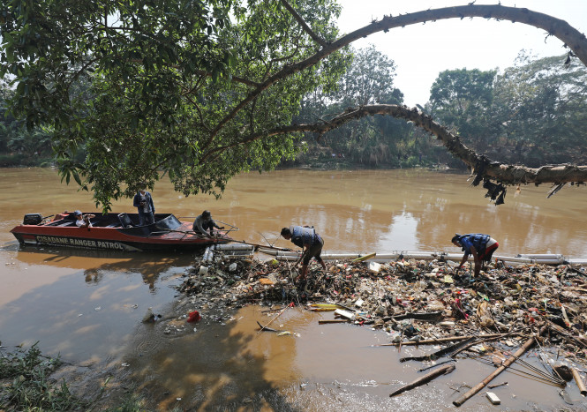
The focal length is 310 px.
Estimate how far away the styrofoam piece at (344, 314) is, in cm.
580.5
